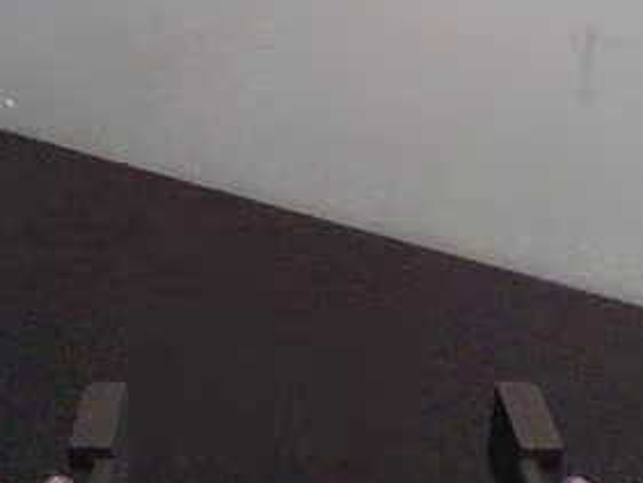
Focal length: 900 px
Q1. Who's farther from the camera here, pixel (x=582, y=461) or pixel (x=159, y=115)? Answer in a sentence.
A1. Seen from the camera, of pixel (x=582, y=461) and pixel (x=159, y=115) the further one is pixel (x=159, y=115).

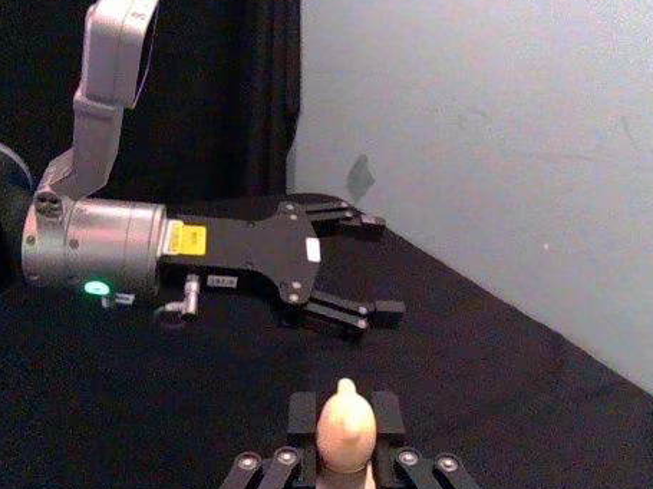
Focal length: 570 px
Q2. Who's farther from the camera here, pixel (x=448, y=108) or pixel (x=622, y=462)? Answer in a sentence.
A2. Seen from the camera, of pixel (x=448, y=108) and pixel (x=622, y=462) the further one is pixel (x=448, y=108).

